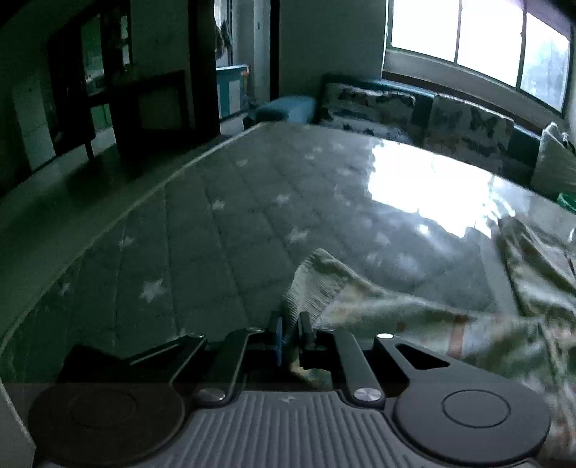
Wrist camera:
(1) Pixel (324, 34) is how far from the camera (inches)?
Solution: Looks like 55.4 in.
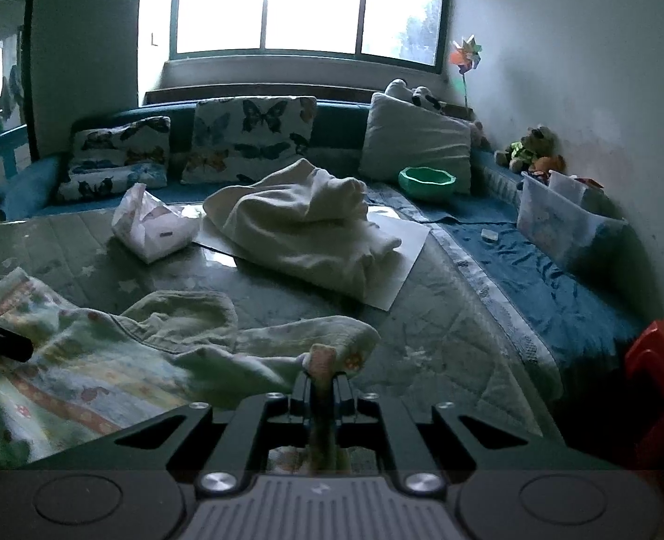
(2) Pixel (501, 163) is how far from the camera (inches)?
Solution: Looks like 62.4 in.
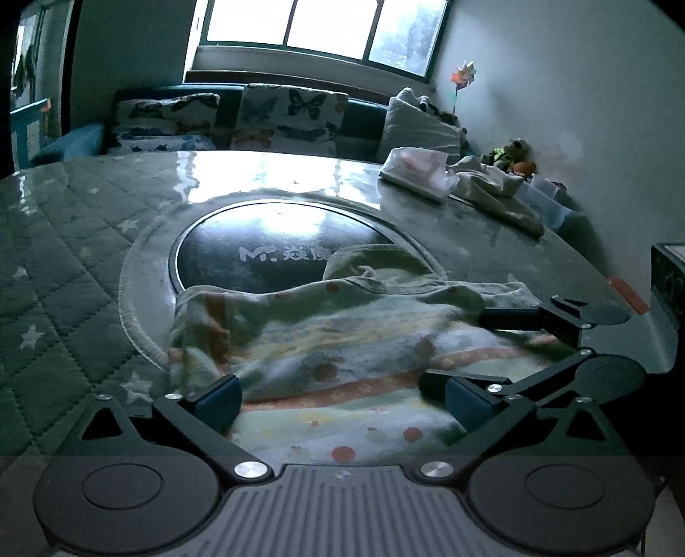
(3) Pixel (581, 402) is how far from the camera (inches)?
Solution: Looks like 3.1 in.
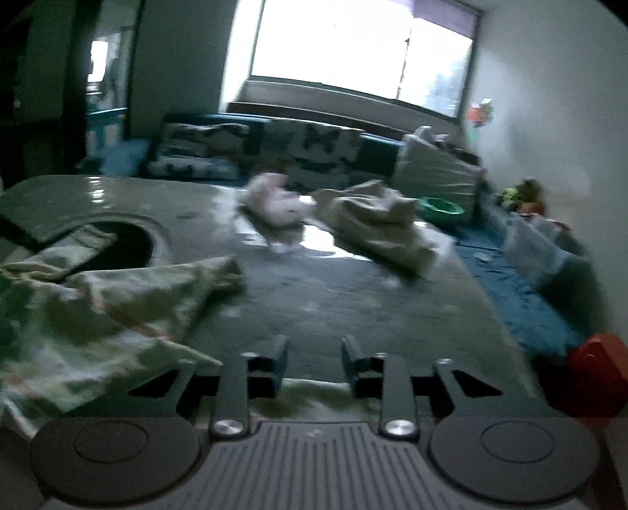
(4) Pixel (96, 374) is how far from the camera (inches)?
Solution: Looks like 7.2 in.
